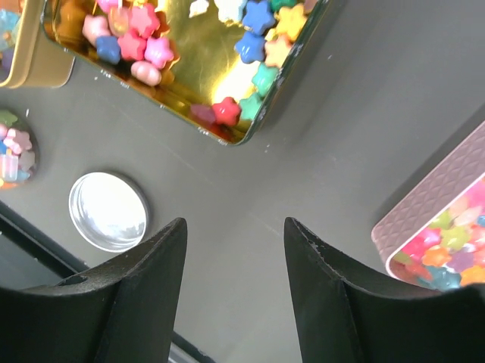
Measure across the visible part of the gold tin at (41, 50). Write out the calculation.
Real size ≈ 4.8 cm
Endpoints: (16, 42), (73, 60)
Apparent size = √((73 - 16)² + (60 - 42)²) = 60 px
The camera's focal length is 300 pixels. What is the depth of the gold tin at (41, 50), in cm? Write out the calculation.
Depth = focal length × real size / apparent size = 300 × 4.8 / 60 = 24.0 cm
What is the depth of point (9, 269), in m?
0.364
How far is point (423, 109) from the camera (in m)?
0.222
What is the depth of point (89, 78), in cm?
27.0
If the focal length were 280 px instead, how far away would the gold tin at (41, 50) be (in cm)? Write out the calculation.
Depth = focal length × real size / apparent size = 280 × 4.8 / 60 = 22.4 cm
